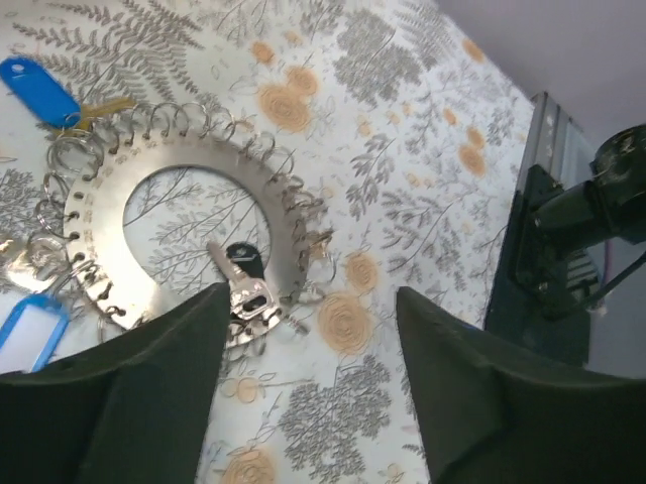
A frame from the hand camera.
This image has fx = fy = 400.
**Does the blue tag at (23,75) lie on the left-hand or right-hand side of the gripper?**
For the blue tag at (23,75), it's left.

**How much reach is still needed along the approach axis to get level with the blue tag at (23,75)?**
About 127 mm, forward only.

